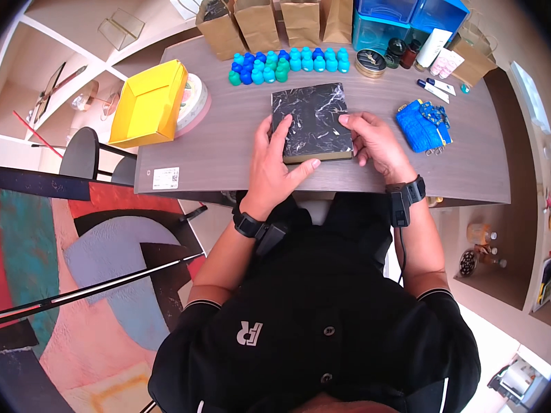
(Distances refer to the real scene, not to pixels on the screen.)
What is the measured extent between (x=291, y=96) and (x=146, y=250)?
0.733 metres

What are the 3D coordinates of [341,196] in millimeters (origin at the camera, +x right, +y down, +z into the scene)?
(189, -30, 590)

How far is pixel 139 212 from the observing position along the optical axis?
0.772 meters

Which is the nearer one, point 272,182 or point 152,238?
point 272,182

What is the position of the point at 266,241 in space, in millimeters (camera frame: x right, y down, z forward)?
(-16, 61, 366)

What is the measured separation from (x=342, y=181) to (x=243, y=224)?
19.8cm

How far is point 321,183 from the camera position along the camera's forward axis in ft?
1.296

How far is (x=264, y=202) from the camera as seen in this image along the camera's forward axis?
354 mm

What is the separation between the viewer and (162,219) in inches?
35.66

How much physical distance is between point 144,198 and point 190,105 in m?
0.674

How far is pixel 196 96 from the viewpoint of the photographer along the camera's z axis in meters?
0.387

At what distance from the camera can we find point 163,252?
2.594ft

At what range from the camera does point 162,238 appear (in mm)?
828

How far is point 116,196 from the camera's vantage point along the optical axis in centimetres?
66.5

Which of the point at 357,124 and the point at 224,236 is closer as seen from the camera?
the point at 357,124

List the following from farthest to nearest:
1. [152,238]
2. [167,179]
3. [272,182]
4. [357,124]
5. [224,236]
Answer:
1. [152,238]
2. [167,179]
3. [224,236]
4. [272,182]
5. [357,124]

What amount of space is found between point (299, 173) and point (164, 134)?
0.877 feet

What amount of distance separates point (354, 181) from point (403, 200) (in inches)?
5.08

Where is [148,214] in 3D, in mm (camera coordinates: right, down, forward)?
(-570, 29, 829)

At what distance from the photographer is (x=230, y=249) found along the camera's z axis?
37.7 cm

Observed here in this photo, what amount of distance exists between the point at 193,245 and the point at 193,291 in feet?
2.437

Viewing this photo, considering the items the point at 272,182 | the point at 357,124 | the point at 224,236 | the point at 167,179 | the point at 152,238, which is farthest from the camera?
the point at 152,238

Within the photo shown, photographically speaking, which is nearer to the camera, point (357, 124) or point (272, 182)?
point (357, 124)
